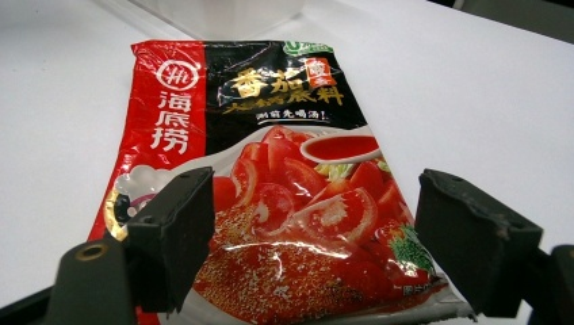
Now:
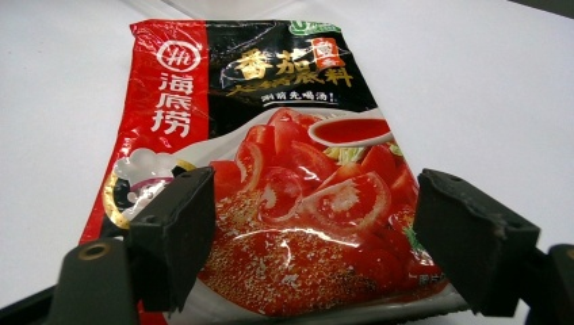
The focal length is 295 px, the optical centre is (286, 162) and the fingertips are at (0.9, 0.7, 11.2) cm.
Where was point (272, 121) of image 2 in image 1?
[266, 138]
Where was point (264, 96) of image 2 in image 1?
[259, 114]
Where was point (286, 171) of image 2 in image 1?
[278, 187]
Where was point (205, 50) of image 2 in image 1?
[203, 69]
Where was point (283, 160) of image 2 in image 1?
[276, 176]
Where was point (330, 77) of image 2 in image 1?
[322, 96]
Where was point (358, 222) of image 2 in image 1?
[346, 236]
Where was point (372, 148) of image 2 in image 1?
[361, 164]
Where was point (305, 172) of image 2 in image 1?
[297, 188]
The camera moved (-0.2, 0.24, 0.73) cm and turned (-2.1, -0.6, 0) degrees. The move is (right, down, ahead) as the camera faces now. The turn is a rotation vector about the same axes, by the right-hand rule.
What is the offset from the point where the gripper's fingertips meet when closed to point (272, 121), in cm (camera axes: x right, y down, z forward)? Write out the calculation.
Same point in image 1: (266, 138)
Lens distortion: small
Without the rotation = (266, 138) rotated by (2.1, 0.6, 0) degrees = (269, 127)
Parallax in y = 127 - 121 = 6 px, too small to triangulate
Estimated depth: about 14.6 cm
Right of the camera = (x - centre x) * depth / focal length = (272 - 286) * 14.6 / 295 = -0.7 cm
Down from the camera = (y - centre y) * depth / focal length = (121 - 162) * 14.6 / 295 = -2.0 cm
Offset = (right, down, depth) - fingertips = (-0.7, -2.0, 14.6) - (0.9, 0.7, 11.2) = (-1.6, -2.7, 3.4) cm
Would closing now pinch that exact spot? no
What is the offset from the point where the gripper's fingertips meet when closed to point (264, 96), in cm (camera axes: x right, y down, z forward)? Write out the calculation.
Same point in image 1: (259, 114)
Lens distortion: small
Without the rotation = (259, 114) rotated by (2.1, 0.6, 0) degrees = (262, 103)
Parallax in y = 103 - 96 = 7 px, too small to triangulate
Estimated depth: about 16.0 cm
Right of the camera = (x - centre x) * depth / focal length = (264 - 286) * 16.0 / 295 = -1.2 cm
Down from the camera = (y - centre y) * depth / focal length = (96 - 162) * 16.0 / 295 = -3.6 cm
Offset = (right, down, depth) - fingertips = (-1.2, -3.6, 16.0) - (0.9, 0.7, 11.2) = (-2.1, -4.3, 4.8) cm
Would closing now pinch that exact spot? no
